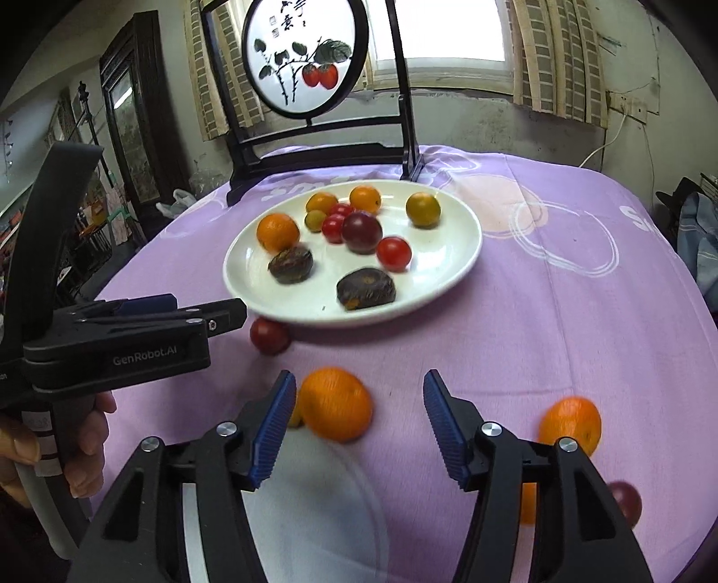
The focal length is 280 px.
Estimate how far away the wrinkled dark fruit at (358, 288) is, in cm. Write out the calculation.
Real span ≈ 4.2 cm
Endpoints: (337, 293), (393, 282)
Apparent span = √((393 - 337)² + (293 - 282)²) = 57 px
Depth = focal length × real span / apparent span = 280 × 4.2 / 57 = 20.6 cm
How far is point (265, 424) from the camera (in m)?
0.081
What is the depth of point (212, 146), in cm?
115.2
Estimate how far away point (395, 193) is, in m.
0.334
